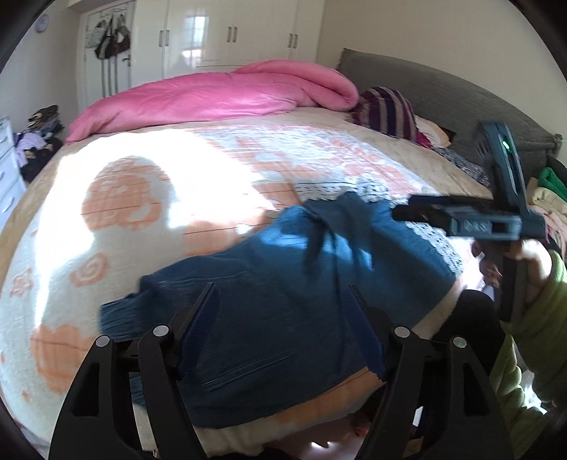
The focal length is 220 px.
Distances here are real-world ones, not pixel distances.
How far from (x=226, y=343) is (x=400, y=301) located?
18.9 centimetres

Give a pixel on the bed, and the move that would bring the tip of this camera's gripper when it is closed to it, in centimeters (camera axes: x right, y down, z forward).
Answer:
[149,197], offset (-23.1, -9.6, 19.4)

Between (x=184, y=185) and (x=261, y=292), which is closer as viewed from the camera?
(x=261, y=292)

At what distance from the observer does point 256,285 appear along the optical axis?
0.671 ft

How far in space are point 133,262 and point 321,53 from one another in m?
3.289

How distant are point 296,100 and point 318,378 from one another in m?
1.245

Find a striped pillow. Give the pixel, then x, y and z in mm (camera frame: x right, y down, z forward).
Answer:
(386,109), at (573, -680, 960)

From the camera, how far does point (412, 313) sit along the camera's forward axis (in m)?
0.205

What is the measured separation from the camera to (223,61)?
1955 mm

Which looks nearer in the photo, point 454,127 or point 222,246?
point 222,246

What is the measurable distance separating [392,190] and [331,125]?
1.918 feet

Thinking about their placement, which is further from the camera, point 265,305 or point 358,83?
point 358,83

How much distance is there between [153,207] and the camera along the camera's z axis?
0.308m

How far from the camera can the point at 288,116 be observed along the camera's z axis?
35.22 inches

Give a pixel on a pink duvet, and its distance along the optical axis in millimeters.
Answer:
[220, 95], 721 millimeters

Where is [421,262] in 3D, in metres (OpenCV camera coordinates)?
(0.207, 0.043, 0.272)

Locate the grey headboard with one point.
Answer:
[442,95]

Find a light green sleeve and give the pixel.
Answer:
[532,339]

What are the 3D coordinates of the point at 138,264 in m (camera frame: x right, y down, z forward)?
(-0.179, 0.039, 0.227)

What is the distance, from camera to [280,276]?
0.715ft

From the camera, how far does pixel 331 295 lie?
21.0 centimetres

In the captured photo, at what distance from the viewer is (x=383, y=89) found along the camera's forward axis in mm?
1057
